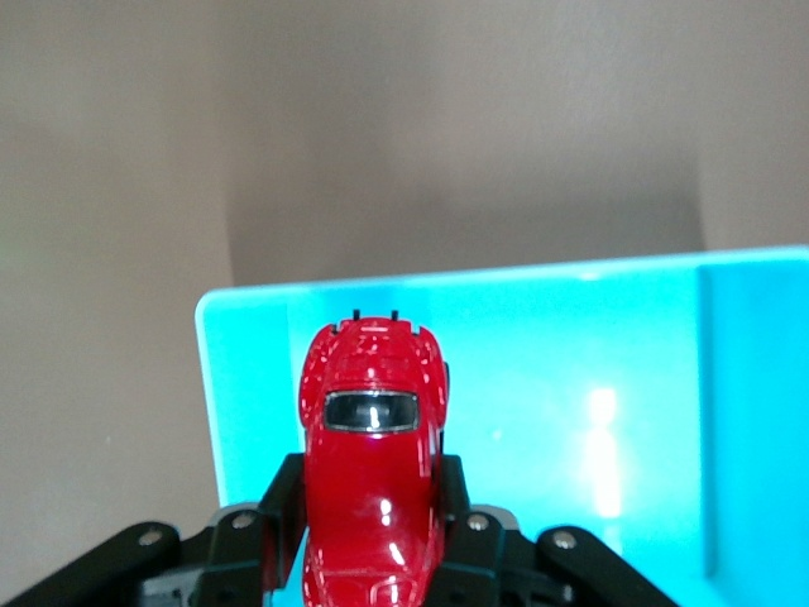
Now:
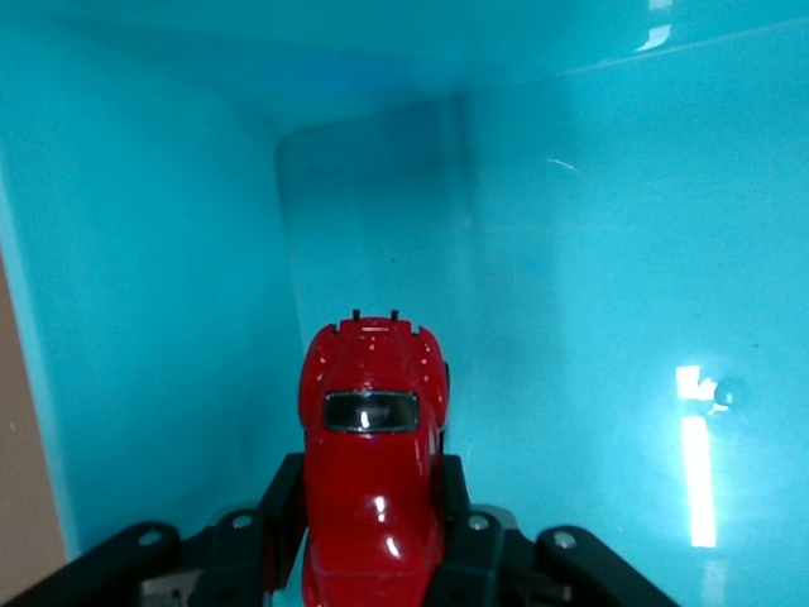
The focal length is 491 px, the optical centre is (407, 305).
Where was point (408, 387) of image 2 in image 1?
moved
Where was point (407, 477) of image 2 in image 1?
moved
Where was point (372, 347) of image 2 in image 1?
moved
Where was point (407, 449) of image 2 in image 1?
moved
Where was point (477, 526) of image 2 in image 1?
on the gripper
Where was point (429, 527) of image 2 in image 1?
moved
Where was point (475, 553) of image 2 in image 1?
on the gripper
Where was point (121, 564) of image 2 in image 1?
on the gripper
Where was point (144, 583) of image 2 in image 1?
on the gripper
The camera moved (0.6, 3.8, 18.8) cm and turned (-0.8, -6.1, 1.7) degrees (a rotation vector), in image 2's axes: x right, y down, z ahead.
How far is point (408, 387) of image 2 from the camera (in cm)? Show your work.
Match in image 1: it moved, so can't triangulate
Depth by eye ≈ 13.0 cm
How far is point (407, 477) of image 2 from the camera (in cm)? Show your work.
Match in image 1: it moved, so can't triangulate
Depth by eye ≈ 12.6 cm
